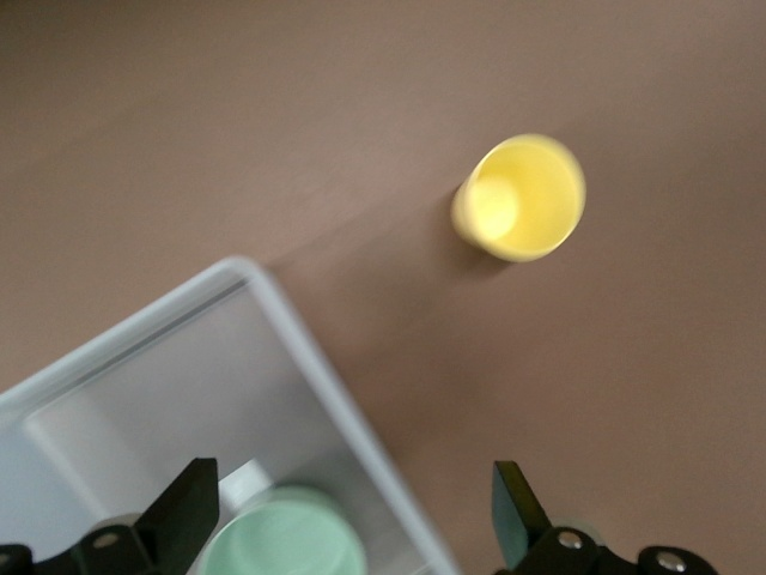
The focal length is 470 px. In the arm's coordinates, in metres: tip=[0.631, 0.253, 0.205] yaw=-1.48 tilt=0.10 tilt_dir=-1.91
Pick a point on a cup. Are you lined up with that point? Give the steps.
Cup: pixel (520, 203)
Going straight down, the gripper lands at: (350, 337)
Error right in the picture ≈ 0.138 m
Error up in the picture ≈ 0.104 m
Picture right, in the arm's axes = (cos(yaw), sin(yaw)) = (cos(-1.48), sin(-1.48)) = (0.091, -0.996)
Picture up, in the arm's axes = (-sin(yaw), cos(yaw)) = (0.996, 0.091)
Move = error right × picture right + error up × picture up = 0.138 × (0.091, -0.996) + 0.104 × (0.996, 0.091) = (0.116, -0.128) m
Target = tip + move = (0.631, 0.253) + (0.116, -0.128) = (0.747, 0.125) m
Distance to move = √(0.116² + (-0.128)²) = 0.173 m
Lined up (within 0.02 m)? 0.173 ≥ 0.02, so no
